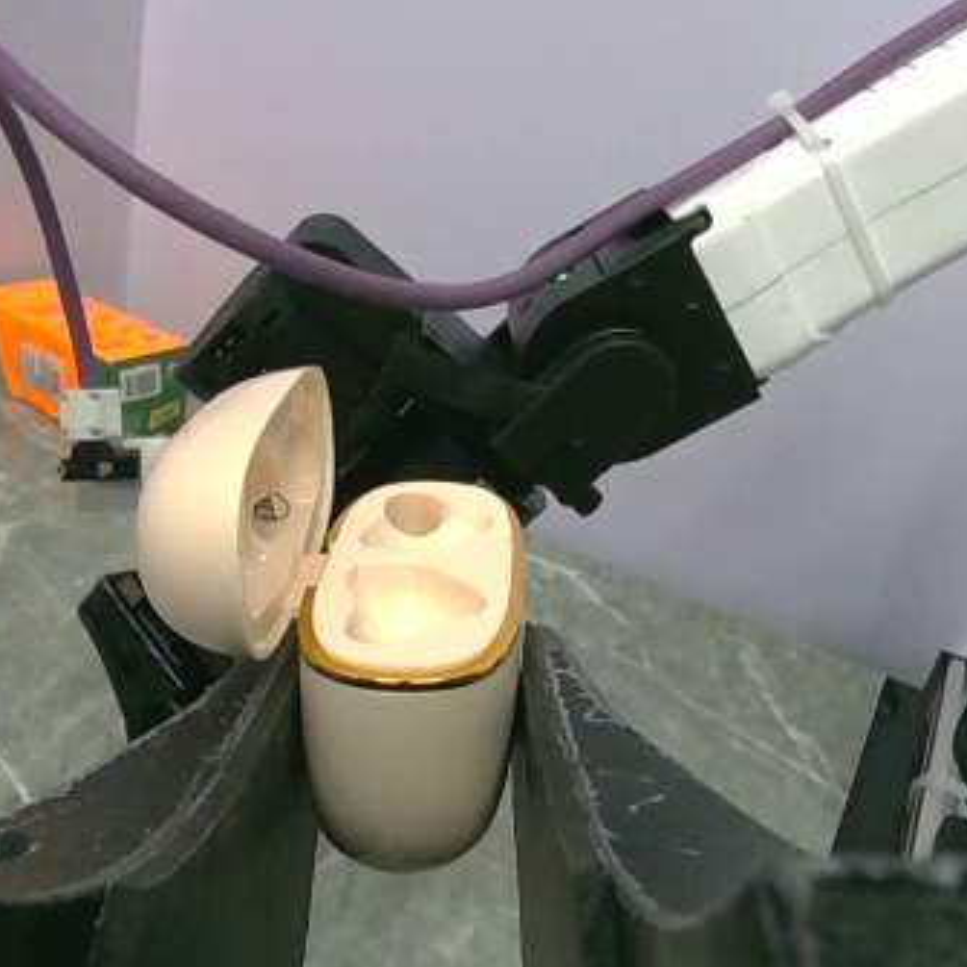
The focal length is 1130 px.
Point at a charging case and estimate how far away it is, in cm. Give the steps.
Position in the image: (405, 604)
Endpoints: (214, 402), (502, 781)
Apparent size = √((502 - 214)² + (781 - 402)²) = 476 px
True size ≈ 5.0 cm
Depth = focal length · true size / apparent size = 1130 · 5.0 / 476 = 11.9 cm
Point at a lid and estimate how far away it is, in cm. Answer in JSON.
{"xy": [238, 489], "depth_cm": 10.8}
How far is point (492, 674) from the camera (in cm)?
10.8
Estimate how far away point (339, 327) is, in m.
0.332
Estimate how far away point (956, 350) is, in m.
0.693
